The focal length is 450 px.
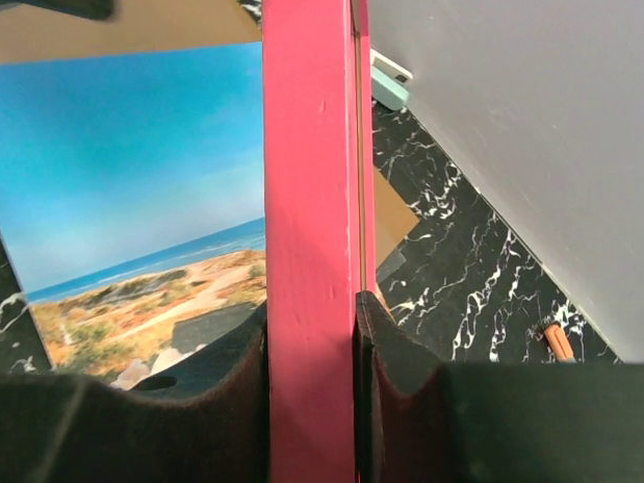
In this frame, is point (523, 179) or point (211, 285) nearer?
point (211, 285)

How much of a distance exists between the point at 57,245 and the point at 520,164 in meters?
0.525

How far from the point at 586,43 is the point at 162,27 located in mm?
437

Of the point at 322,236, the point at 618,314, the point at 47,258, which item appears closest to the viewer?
the point at 322,236

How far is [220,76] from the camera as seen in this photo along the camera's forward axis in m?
0.484

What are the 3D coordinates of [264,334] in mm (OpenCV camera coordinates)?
(-13, 22, 106)

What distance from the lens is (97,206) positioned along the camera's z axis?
39.6cm

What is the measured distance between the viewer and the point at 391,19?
560 millimetres

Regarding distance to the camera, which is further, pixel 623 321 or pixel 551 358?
pixel 623 321

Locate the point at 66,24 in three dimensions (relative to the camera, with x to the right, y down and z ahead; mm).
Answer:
(-238, -202, 430)

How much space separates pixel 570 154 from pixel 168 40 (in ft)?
1.556

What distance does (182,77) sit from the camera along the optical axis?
466 millimetres

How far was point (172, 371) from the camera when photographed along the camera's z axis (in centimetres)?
8.2

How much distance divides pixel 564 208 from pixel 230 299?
44.5 cm

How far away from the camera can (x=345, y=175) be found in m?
0.101

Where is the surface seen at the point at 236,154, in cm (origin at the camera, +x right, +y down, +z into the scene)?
(-8.7, -8.9, 46.7)

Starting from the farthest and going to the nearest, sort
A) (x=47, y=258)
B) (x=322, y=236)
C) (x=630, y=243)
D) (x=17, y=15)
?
(x=630, y=243) > (x=17, y=15) > (x=47, y=258) > (x=322, y=236)

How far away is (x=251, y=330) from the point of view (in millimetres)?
105

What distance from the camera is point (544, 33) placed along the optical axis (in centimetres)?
46.8

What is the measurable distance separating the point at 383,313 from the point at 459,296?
46.2cm

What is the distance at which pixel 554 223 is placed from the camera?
0.600 meters

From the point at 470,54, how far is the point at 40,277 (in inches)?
19.66

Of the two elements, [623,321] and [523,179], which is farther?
[623,321]
